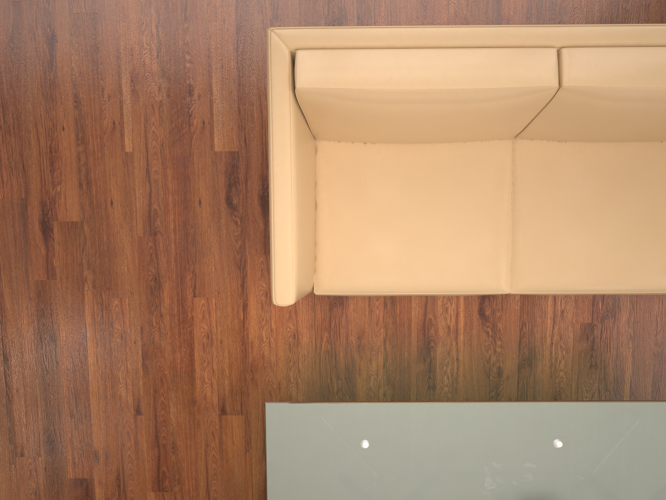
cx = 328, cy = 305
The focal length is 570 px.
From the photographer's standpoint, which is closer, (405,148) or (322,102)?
(322,102)

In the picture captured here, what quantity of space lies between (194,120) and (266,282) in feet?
2.58

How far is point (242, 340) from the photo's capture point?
2660 millimetres

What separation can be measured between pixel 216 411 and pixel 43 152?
1404 millimetres

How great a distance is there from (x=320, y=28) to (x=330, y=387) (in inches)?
60.7

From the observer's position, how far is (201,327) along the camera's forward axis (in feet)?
8.72

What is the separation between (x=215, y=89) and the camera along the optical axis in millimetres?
2537

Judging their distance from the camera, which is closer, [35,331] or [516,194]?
[516,194]

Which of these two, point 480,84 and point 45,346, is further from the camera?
point 45,346

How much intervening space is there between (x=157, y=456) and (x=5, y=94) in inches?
69.8

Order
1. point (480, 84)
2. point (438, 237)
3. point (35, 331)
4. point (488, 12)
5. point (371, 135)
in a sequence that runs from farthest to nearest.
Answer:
point (35, 331)
point (488, 12)
point (438, 237)
point (371, 135)
point (480, 84)

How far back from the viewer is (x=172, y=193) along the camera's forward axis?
8.49ft

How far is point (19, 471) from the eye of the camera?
2.74 metres

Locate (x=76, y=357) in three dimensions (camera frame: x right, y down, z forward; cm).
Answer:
(-118, 24, 267)

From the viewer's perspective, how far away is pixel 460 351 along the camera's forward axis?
8.73ft

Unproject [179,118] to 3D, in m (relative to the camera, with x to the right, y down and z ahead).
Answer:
(-0.66, -0.83, 2.55)

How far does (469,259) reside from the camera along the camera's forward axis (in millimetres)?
2194

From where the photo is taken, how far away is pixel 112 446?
2722 mm

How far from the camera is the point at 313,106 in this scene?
6.00 ft

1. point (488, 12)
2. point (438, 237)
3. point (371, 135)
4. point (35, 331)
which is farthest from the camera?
point (35, 331)

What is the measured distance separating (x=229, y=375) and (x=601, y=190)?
1.75m

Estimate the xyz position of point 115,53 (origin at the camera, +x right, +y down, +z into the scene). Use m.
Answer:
(-0.94, -1.11, 2.52)

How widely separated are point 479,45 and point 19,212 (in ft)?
6.82
